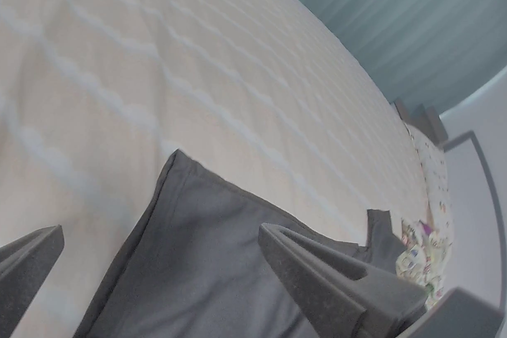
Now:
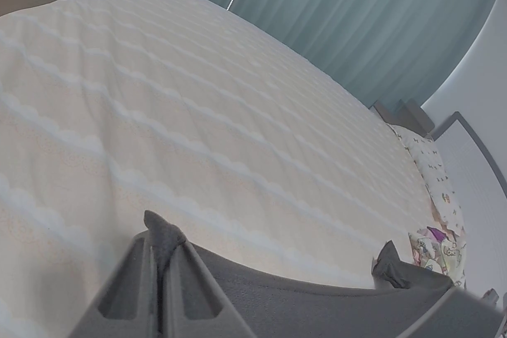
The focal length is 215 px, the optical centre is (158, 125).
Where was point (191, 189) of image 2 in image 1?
[226, 102]
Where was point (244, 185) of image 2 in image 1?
[268, 113]
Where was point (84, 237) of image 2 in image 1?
[141, 114]
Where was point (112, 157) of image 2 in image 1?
[166, 64]
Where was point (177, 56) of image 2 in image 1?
[220, 3]
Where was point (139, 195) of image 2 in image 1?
[185, 95]
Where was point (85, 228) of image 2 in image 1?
[143, 108]
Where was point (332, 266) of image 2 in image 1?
[331, 206]
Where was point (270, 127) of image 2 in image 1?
[294, 79]
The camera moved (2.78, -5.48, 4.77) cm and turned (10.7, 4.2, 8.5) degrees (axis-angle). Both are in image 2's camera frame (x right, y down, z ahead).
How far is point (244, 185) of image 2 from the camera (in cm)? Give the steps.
Same point in image 1: (268, 113)
Lens distortion: too large to triangulate
Depth ≈ 23.6 cm
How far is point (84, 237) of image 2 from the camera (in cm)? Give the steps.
Same point in image 1: (141, 114)
Lens distortion: too large to triangulate
Depth ≈ 14.6 cm
